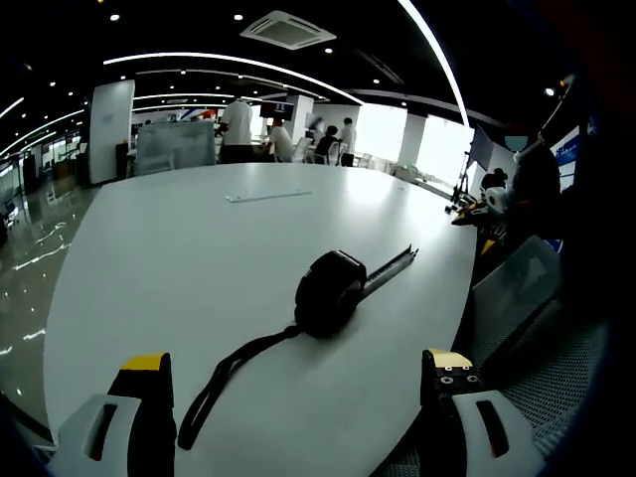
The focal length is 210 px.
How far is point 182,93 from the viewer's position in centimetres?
401.9

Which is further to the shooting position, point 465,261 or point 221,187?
point 221,187

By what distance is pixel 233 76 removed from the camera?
3.958 metres

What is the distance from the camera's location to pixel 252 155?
270.2 cm

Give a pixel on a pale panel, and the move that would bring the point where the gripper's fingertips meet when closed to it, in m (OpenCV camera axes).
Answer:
(176, 148), offset (-0.701, -0.603, 0.751)

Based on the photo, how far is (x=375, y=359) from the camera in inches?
8.24

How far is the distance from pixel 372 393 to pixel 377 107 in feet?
22.403

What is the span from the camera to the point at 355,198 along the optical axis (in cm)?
79.4

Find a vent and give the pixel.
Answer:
[286, 30]

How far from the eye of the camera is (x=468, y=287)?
369 mm

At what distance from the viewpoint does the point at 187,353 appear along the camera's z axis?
0.173 meters

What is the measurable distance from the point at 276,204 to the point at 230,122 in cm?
256.5

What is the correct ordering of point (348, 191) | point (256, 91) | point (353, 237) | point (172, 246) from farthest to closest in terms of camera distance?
point (256, 91), point (348, 191), point (353, 237), point (172, 246)

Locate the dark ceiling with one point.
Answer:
[180,30]

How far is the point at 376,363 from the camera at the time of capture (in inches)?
8.07

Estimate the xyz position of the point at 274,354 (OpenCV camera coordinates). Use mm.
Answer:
(-35, 107, 199)

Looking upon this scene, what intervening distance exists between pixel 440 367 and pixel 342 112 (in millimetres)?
7086

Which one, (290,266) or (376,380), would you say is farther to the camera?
(290,266)

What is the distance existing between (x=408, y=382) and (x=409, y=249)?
0.315 metres

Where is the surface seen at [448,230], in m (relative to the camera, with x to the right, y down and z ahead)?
(0.570, -0.086, 0.719)
